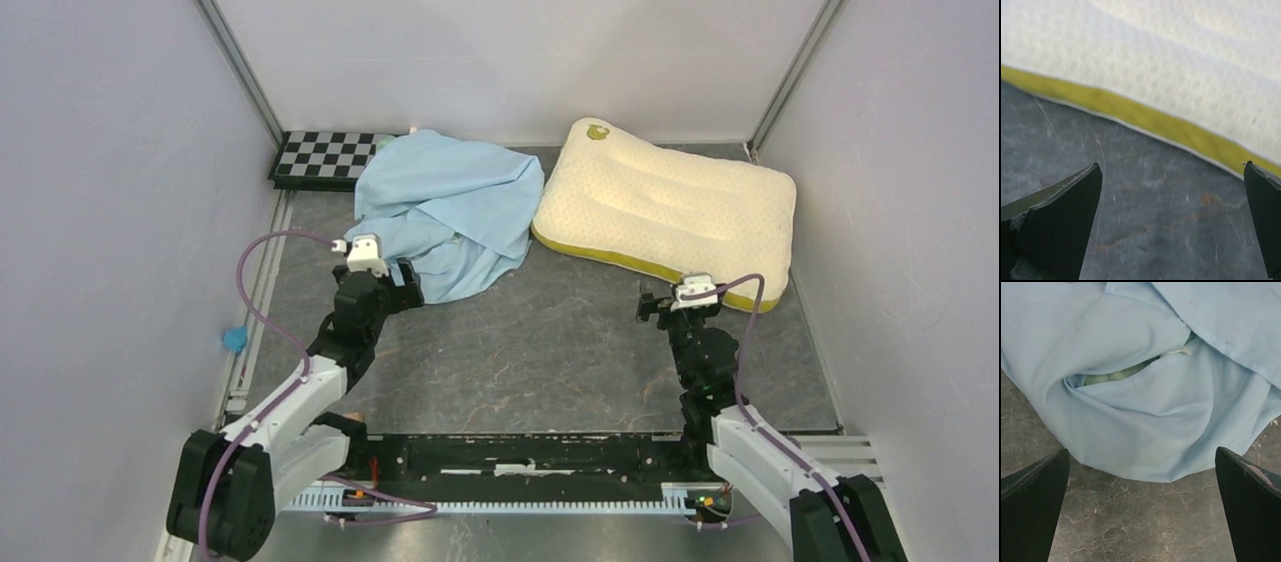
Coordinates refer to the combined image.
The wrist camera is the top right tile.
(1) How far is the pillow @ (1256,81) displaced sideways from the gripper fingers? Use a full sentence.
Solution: The horizontal offset in the image from the tool tip to the pillow @ (1256,81) is 83 mm right.
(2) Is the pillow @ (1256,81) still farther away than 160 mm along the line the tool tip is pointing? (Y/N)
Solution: N
